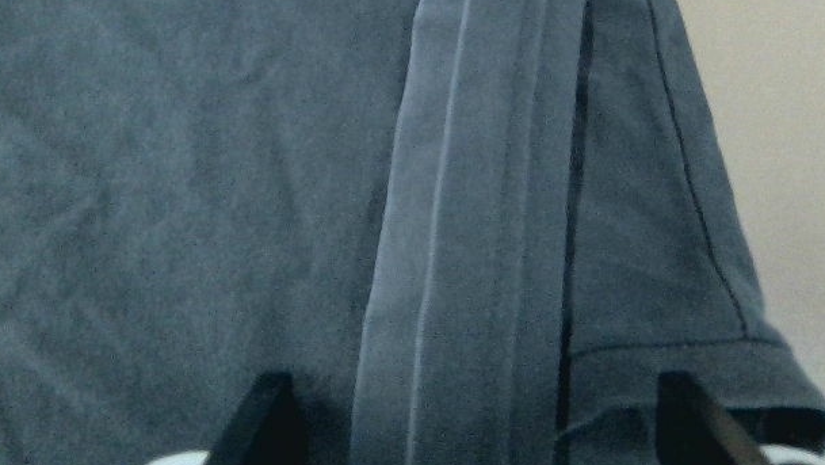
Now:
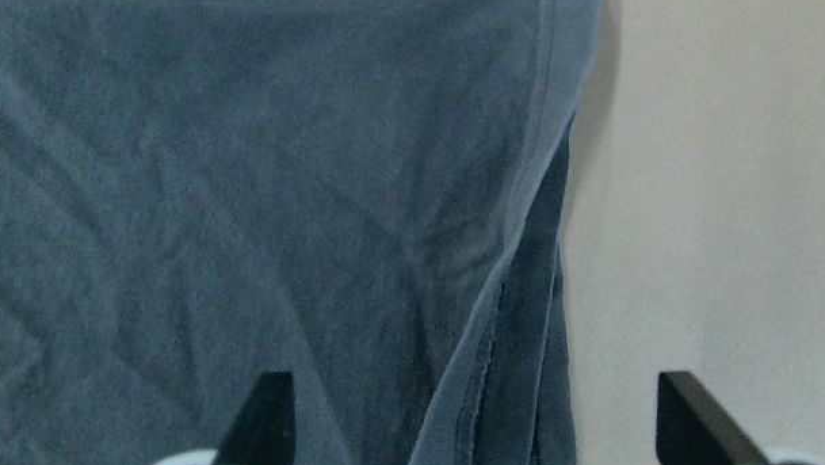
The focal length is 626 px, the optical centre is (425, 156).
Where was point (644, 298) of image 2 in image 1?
out of view
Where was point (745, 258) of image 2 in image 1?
out of view
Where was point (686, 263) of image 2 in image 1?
out of view
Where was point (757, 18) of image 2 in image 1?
out of view
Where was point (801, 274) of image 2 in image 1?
out of view
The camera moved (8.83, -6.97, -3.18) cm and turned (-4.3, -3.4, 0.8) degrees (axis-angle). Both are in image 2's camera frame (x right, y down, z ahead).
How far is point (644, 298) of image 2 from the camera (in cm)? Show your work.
Same point in image 1: out of view, so can't triangulate
Depth: about 21.5 cm
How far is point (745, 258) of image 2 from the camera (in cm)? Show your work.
Same point in image 1: out of view, so can't triangulate
Depth: about 22.2 cm
